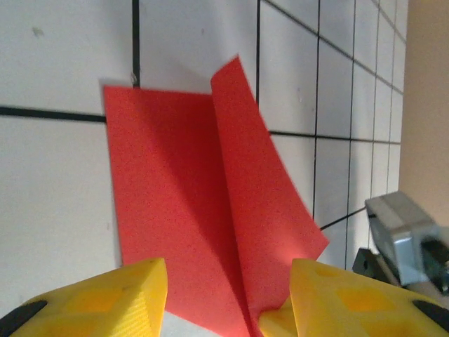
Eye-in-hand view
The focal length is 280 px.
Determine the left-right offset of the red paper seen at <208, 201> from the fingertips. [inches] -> It comes to 0.5 in to the left.
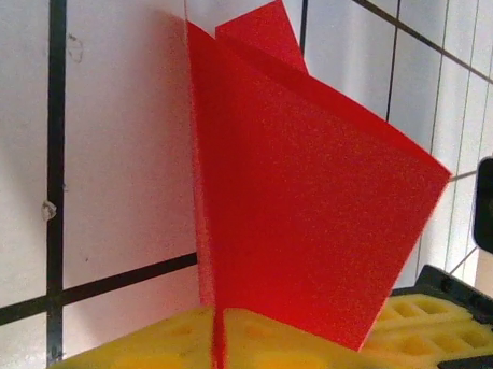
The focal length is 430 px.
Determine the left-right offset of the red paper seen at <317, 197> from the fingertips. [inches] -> It comes to 1.0 in to the right.
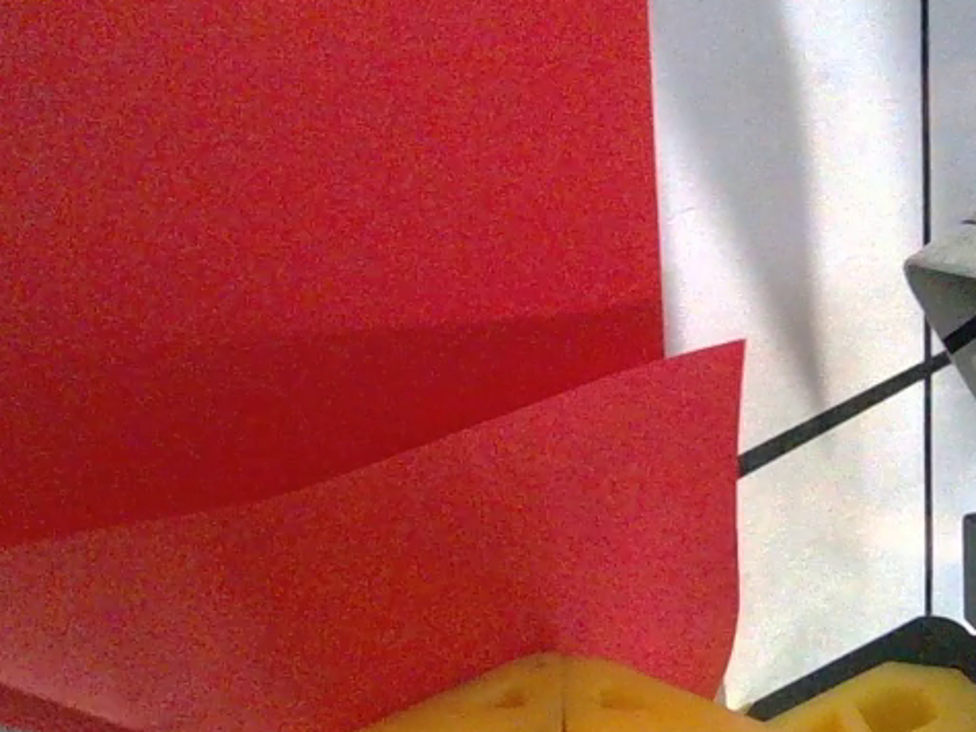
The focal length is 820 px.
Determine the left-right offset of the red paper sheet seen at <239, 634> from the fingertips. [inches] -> It comes to 1.1 in to the left.
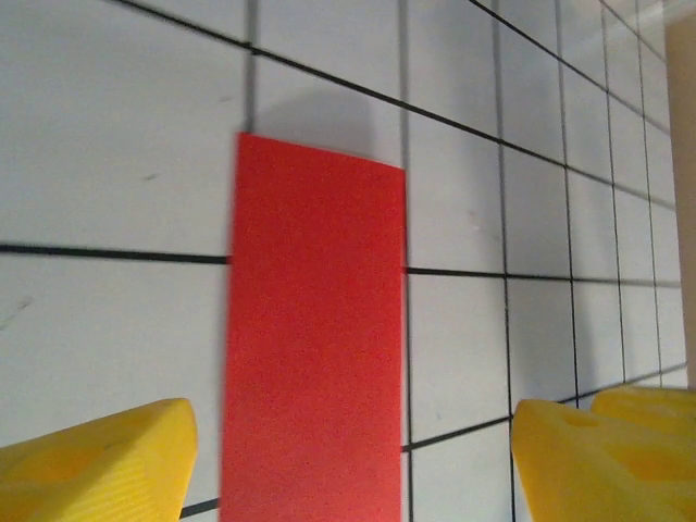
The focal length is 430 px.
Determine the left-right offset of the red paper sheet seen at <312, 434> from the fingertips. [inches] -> It comes to 0.7 in to the left.
